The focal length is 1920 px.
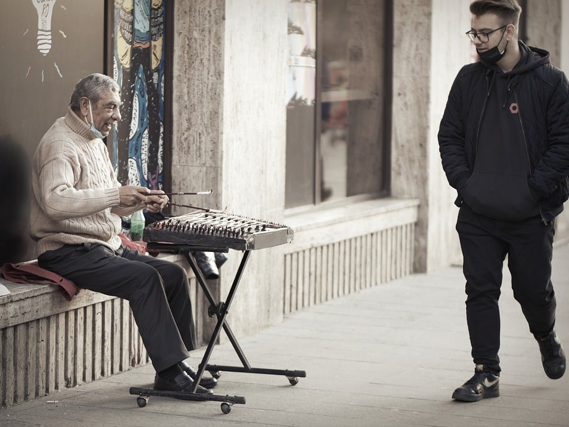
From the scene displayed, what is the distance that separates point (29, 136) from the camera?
394 inches

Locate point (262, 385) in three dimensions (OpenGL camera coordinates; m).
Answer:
(-0.12, -0.88, -9.84)

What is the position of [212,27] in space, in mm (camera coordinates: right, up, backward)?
(-436, 1120, -11561)

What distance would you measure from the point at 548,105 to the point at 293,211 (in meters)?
5.85

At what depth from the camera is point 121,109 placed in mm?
11233

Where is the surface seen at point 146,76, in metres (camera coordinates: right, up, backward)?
(-0.83, 0.83, -11.58)

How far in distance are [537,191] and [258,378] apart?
201 cm

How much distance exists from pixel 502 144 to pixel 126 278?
188 cm

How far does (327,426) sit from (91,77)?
218cm

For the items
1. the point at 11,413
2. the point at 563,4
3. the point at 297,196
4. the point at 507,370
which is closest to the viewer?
the point at 11,413

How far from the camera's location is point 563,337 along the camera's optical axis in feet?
40.2

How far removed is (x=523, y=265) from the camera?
30.1 feet

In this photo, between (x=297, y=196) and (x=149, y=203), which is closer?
(x=149, y=203)

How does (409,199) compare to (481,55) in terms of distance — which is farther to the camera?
(409,199)

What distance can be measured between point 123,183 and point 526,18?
42.1 feet

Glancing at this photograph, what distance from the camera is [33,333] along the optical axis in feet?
30.0

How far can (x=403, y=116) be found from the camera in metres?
17.3

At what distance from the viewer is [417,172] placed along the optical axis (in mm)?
17268

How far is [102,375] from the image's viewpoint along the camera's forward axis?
400 inches

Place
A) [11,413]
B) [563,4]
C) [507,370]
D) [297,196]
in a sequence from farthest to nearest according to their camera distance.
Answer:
1. [563,4]
2. [297,196]
3. [507,370]
4. [11,413]

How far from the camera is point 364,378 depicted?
10.2 m

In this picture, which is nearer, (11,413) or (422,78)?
(11,413)

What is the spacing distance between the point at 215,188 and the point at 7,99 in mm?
2241
